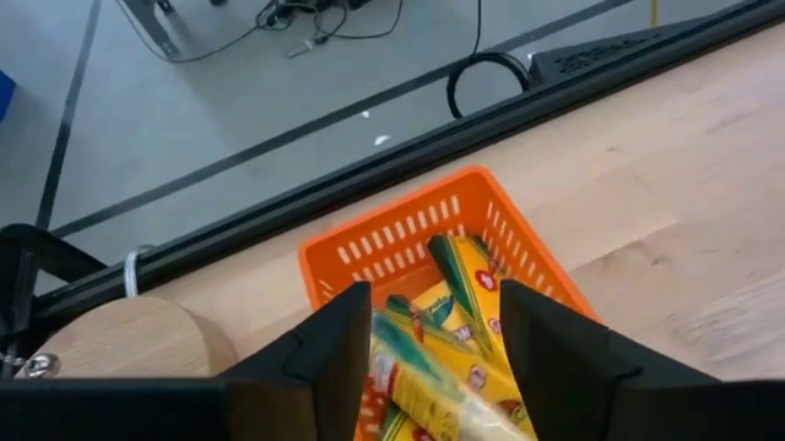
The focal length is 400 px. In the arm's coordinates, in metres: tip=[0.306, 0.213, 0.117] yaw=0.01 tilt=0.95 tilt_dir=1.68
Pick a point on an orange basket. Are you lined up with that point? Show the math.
Orange basket: pixel (372, 250)
Where the gripper would land if it went straight down: (445, 364)
Error right in the image ≈ -0.038 m
Error up in the image ≈ 0.072 m
Image right, in the arm's axes = (cos(yaw), sin(yaw)) = (cos(0.01), sin(0.01)) = (1.000, 0.010)
Image up, in the arm's axes = (-sin(yaw), cos(yaw)) = (-0.010, 1.000)
Move = error right · image right + error up · image up = -0.038 · (1.000, 0.010) + 0.072 · (-0.010, 1.000) = (-0.039, 0.072) m
Target = tip + move = (0.306, 0.213) + (-0.039, 0.072) = (0.267, 0.285) m
Length of the move = √((-0.039)² + 0.072²) = 0.082 m
Lined up (within 0.02 m)? 0.082 ≥ 0.02, so no
